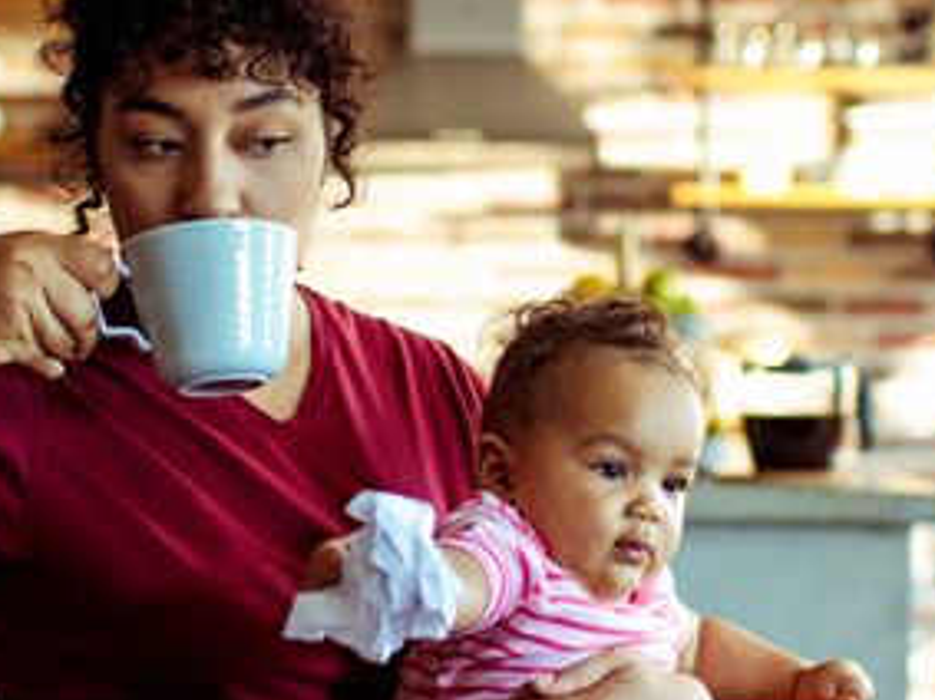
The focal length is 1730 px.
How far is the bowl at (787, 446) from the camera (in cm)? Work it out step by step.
Opposite edges: (744, 431), (843, 430)
Actual span ≈ 17.1 cm
Apparent span = sqrt((843 - 744)^2 + (431 - 430)^2) = 99 px
Depth = focal length * actual span / apparent span = 1730 * 17.1 / 99 = 298.8 cm
